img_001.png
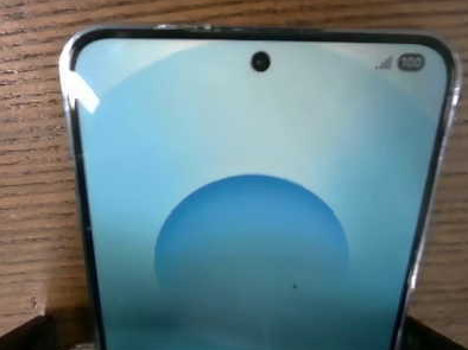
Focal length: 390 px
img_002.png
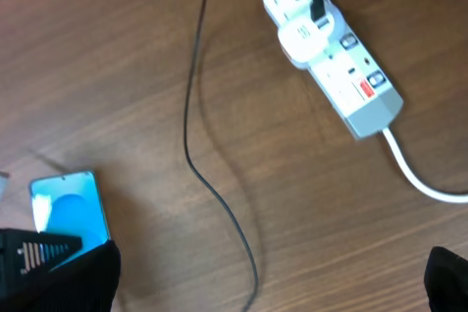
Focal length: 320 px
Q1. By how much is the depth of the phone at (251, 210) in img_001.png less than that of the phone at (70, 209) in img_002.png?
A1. 32.4cm

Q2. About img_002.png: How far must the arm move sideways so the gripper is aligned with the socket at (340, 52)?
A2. Right by 7.5cm

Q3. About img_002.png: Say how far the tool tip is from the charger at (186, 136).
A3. 33.0cm

